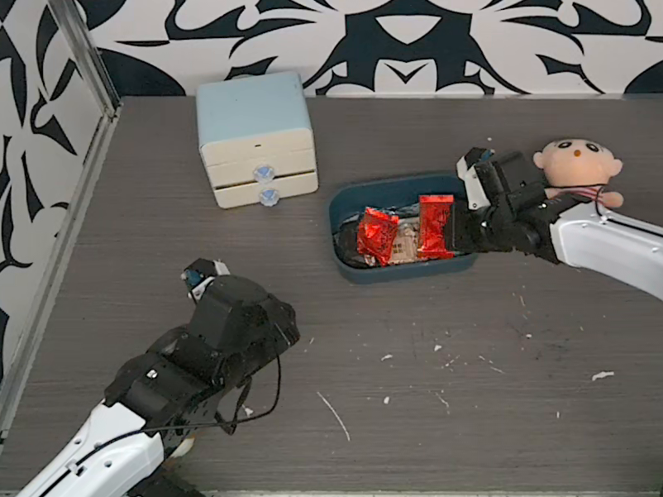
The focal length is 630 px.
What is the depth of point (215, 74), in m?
1.22
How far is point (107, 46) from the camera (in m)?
1.16
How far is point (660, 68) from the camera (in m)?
1.22
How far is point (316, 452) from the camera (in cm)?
82.5
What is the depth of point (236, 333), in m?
0.62
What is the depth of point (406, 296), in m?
0.96
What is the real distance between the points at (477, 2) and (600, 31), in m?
0.23
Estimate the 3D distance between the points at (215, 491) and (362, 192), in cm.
46.3
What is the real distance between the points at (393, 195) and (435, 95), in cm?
32.9
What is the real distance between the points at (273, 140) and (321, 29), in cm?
27.4
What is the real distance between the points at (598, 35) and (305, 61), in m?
0.55
